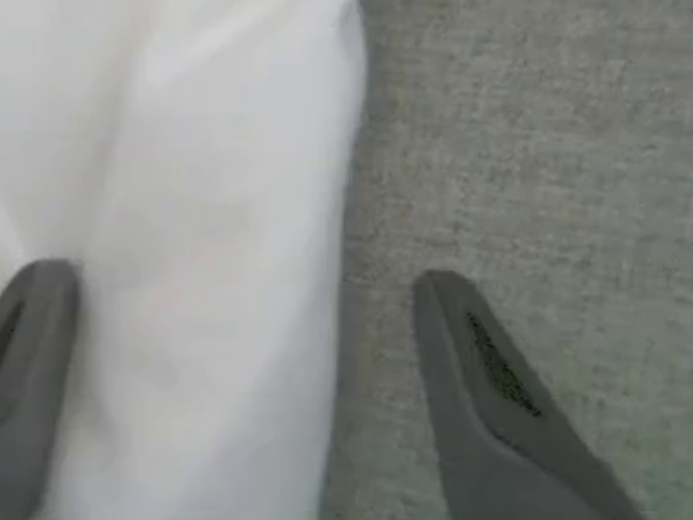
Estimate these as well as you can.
What's the distance from my viewpoint to the point at (506, 72)?
About 114 mm
What's the length of the vector from the point at (644, 148) to the point at (595, 378)?
About 27 mm
Tell me the distance between the point at (506, 72) and the point at (617, 335).
About 35 mm
What is the depth value of the point at (595, 378)?
About 106 mm
What's the distance from my viewpoint to the point at (617, 335)?
About 106 mm
